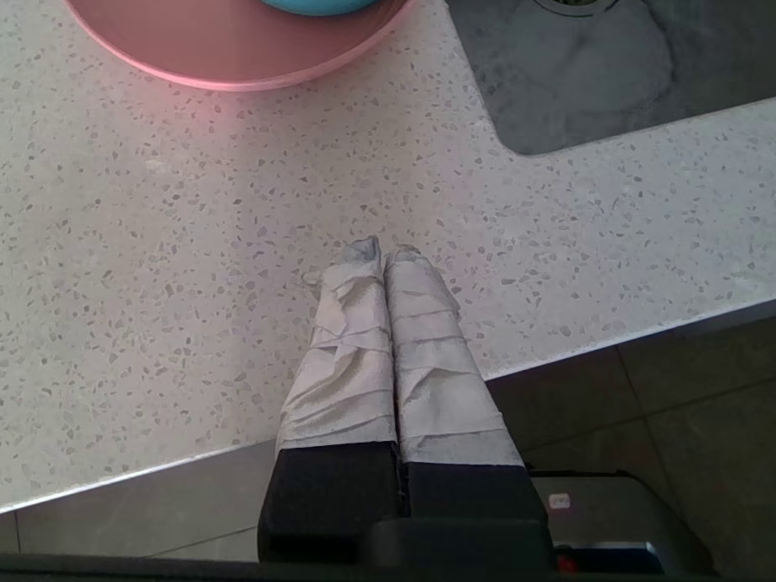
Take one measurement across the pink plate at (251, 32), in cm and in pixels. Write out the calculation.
Real span ~ 14.6 cm
Endpoints: (89, 32), (388, 32)
Span in the image = 388 - 89 = 299 px
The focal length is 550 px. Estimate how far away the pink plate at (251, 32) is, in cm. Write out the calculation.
Depth = focal length * real span / span in the image = 550 * 14.6 / 299 = 26.9 cm
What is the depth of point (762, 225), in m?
0.265
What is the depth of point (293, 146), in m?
0.281
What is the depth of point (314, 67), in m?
0.255
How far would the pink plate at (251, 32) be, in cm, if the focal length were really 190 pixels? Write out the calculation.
Depth = focal length * real span / span in the image = 190 * 14.6 / 299 = 9.3 cm
